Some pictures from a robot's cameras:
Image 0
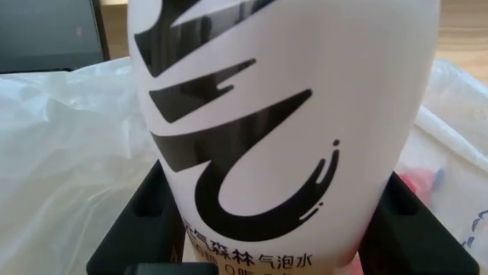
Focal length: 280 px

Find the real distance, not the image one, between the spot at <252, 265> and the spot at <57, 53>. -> About 33.0 centimetres
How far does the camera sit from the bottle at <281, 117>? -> About 5.4 centimetres
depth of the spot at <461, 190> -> About 15.0 centimetres
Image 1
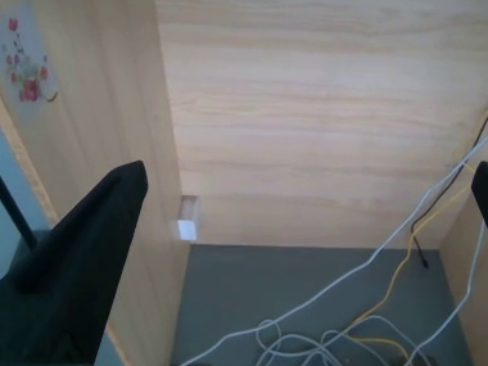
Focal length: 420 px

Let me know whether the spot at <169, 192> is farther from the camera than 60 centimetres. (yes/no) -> Yes
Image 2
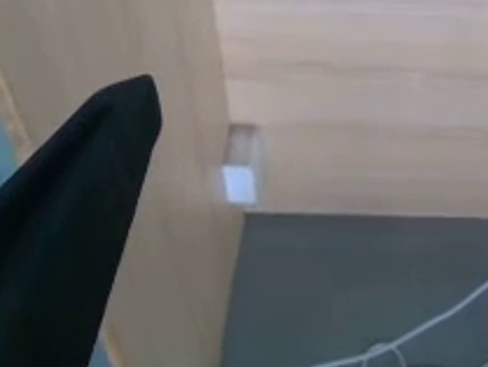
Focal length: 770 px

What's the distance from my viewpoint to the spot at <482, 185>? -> About 116.1 centimetres
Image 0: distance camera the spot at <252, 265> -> About 7.5 centimetres
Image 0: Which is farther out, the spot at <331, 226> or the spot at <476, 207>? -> The spot at <476, 207>
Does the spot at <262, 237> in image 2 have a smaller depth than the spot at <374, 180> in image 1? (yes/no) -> No
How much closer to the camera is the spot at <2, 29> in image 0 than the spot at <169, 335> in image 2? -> 52.4 centimetres
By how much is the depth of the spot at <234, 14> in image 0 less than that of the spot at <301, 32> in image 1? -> 73.4 centimetres
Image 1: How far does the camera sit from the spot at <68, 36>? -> About 44.8 centimetres
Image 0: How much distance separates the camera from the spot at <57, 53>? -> About 30.2 centimetres
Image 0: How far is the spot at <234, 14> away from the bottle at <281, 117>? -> About 2.0 centimetres
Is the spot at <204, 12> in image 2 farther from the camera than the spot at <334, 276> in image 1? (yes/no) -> No
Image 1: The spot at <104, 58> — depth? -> About 54.3 centimetres
